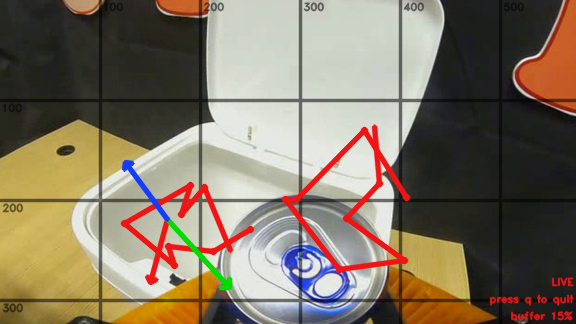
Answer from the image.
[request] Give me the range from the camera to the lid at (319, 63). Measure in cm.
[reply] Roughly 21.5cm.
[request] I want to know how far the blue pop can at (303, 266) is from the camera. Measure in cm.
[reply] Roughly 10.6cm.
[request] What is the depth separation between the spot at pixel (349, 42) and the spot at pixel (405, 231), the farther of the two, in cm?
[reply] Roughly 36.8cm.
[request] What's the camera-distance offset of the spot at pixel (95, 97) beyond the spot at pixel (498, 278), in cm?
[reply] Roughly 16.7cm.
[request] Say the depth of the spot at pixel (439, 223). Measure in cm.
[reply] Roughly 50.4cm.
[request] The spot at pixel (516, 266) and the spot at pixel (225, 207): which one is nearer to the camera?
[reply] The spot at pixel (225, 207).
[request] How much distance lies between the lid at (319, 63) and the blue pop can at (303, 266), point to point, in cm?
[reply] Roughly 17.1cm.
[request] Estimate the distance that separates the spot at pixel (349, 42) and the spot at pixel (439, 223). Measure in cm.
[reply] Roughly 45.7cm.
